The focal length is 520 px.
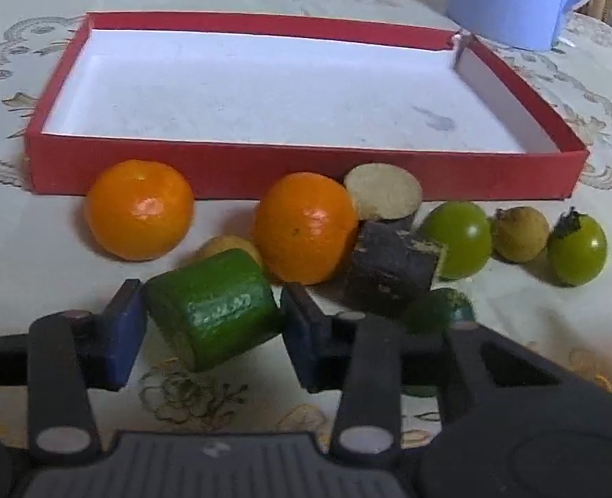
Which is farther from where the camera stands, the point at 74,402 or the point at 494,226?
the point at 494,226

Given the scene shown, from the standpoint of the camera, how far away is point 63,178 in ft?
0.732

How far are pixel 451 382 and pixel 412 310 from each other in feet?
0.265

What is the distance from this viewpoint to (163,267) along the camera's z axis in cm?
20.9

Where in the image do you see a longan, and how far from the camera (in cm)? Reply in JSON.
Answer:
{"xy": [519, 234], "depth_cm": 23.8}

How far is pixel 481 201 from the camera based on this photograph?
0.926 feet

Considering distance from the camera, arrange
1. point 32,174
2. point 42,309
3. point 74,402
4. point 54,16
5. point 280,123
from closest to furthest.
point 74,402 → point 42,309 → point 32,174 → point 280,123 → point 54,16

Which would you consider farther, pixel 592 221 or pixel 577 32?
pixel 577 32

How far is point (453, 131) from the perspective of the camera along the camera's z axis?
0.344 m

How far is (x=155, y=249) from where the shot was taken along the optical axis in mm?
201

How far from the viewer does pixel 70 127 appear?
27.2 centimetres

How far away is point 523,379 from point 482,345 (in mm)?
11

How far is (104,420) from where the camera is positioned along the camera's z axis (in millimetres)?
153

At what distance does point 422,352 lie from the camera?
103mm

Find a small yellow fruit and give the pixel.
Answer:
(227, 243)

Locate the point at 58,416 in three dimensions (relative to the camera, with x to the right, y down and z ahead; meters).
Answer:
(-0.034, 0.025, 0.066)

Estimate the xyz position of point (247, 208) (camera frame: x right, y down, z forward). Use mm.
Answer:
(-28, -20, 247)

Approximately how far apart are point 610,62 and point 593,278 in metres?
0.525

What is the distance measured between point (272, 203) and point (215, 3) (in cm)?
38.8

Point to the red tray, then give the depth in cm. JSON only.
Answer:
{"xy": [299, 98], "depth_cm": 34.1}
